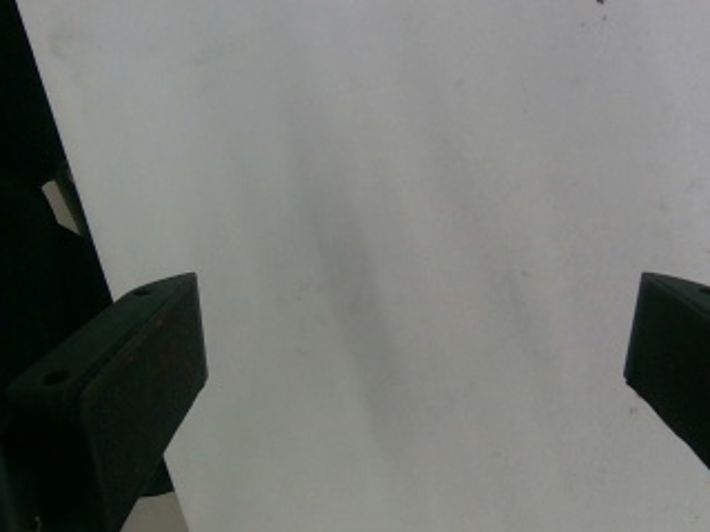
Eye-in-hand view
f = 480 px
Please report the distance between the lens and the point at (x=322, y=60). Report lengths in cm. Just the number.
16.1
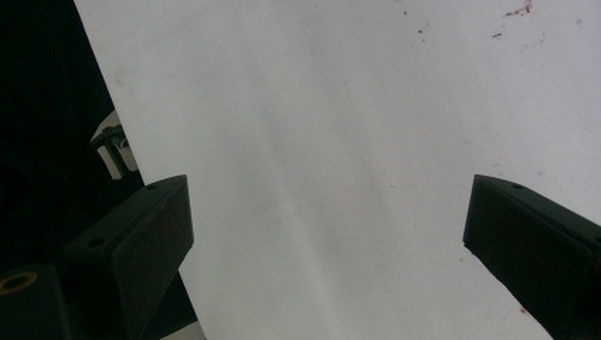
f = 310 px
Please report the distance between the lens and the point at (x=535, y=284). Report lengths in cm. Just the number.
7.1
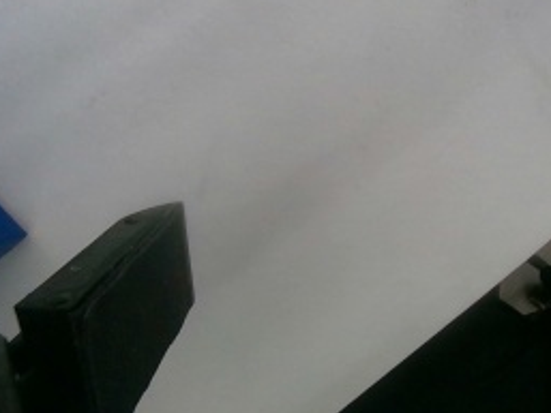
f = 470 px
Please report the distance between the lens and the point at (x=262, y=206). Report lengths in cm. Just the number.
19.9
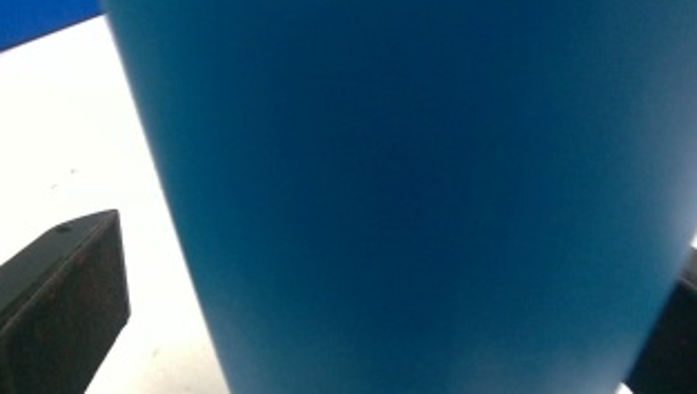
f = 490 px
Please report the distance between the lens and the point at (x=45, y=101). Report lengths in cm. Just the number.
25.5
